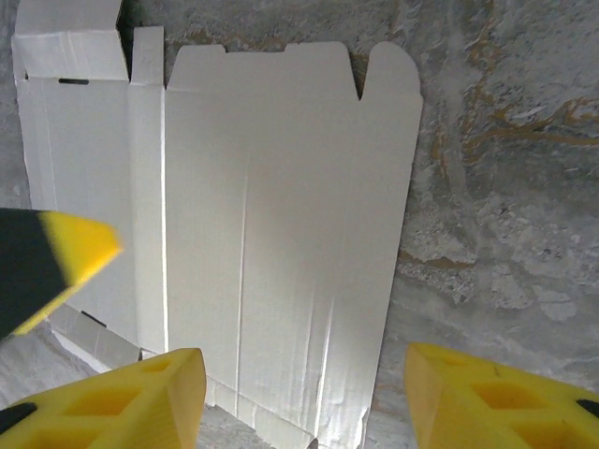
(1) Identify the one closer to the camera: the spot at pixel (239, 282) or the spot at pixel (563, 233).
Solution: The spot at pixel (563, 233) is the nearer one.
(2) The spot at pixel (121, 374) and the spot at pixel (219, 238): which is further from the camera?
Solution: The spot at pixel (219, 238) is the more distant one.
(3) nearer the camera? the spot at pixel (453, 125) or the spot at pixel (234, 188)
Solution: The spot at pixel (453, 125) is closer to the camera.
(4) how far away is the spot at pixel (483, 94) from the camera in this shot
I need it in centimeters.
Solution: I'd say 14.3 centimeters.
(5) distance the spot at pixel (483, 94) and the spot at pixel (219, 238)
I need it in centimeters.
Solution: Looks like 16.1 centimeters.
